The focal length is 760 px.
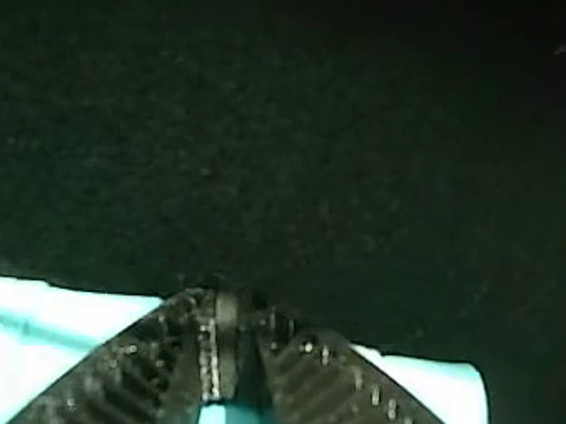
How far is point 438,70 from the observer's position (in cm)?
14.9

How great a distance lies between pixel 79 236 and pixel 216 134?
0.03 meters

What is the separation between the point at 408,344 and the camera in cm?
14.2

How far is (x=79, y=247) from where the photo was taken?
132mm

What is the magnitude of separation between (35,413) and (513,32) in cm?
11.4

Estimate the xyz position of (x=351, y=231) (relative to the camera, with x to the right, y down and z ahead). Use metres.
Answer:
(0.013, 0.004, 0.142)

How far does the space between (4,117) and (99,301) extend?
0.120 ft

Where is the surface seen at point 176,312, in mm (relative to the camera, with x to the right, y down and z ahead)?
(-17, 16, 122)

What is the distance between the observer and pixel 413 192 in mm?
146

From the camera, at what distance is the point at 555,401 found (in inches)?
5.80

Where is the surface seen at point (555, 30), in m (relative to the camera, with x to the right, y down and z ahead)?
(0.055, -0.037, 0.155)

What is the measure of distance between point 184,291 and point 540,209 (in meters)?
0.07

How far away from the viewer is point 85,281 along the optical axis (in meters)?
0.13

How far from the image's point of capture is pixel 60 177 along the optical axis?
0.13 m

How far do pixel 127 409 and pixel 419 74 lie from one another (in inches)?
3.37

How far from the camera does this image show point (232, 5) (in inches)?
5.57

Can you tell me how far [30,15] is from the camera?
134 millimetres

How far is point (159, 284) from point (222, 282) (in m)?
0.01
